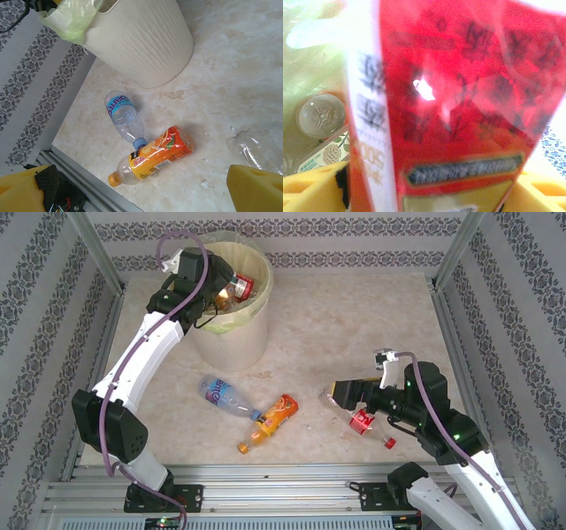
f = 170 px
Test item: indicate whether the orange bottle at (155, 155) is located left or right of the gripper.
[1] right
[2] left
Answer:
1
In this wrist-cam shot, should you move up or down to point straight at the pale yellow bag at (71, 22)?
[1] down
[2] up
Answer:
2
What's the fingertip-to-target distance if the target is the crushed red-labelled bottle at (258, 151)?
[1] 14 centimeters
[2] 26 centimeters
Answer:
2
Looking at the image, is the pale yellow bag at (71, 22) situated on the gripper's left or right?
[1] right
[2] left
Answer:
2
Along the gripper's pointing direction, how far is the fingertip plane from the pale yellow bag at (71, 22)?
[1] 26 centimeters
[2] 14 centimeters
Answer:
1
